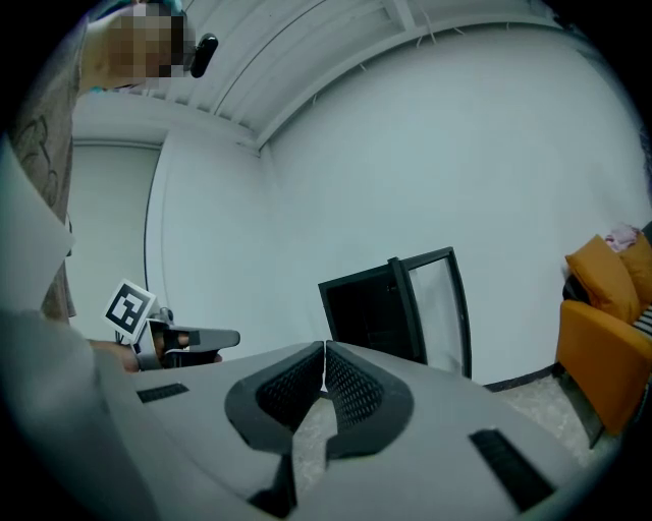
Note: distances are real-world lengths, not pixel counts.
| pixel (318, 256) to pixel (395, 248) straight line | 55.0 cm. |
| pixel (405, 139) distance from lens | 75.0 cm. |
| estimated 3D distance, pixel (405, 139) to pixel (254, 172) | 134.6 cm. |
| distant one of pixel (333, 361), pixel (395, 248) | Pixel (395, 248). |
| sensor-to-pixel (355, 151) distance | 94.1 cm. |
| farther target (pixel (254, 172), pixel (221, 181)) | Pixel (254, 172). |
